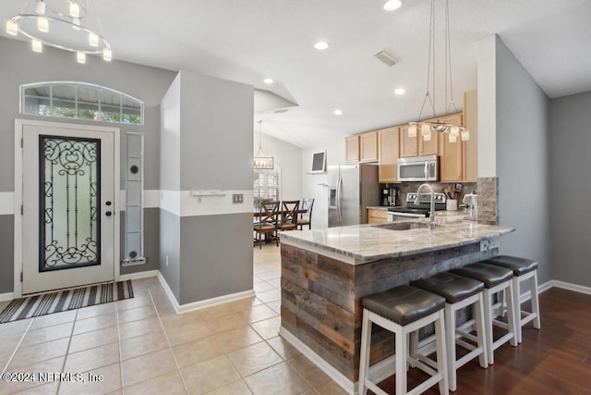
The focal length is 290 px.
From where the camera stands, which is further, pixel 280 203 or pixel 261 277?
pixel 280 203

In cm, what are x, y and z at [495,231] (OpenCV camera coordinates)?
(165, 28, 240)

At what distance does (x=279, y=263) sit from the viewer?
15.6 feet

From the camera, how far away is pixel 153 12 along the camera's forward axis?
2.83 meters

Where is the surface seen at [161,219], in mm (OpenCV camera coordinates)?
(-1840, 304, 3975)

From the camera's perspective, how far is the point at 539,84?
3.44 metres

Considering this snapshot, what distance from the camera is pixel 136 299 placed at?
10.8ft

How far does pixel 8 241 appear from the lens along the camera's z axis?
3273 millimetres

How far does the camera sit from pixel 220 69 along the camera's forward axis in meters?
4.07

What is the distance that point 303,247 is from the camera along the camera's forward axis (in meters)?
2.19

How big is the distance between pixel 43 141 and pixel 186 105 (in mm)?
1935

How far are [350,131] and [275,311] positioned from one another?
13.9ft

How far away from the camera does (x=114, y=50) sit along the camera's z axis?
3.56 meters

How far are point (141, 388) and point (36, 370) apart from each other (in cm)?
85

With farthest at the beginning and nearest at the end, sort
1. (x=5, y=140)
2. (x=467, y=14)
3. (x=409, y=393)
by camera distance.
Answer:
(x=5, y=140), (x=467, y=14), (x=409, y=393)

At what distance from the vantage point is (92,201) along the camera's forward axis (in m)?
3.71

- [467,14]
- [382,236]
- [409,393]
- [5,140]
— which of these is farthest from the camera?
[5,140]

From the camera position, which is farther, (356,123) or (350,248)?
(356,123)

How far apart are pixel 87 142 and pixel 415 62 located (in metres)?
4.17

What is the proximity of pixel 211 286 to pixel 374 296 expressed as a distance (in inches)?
78.6

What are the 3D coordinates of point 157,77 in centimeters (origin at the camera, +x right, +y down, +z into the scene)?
(-194, -169, 409)

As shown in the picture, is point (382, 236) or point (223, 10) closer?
point (382, 236)

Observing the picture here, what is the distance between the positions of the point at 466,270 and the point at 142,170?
13.0 ft
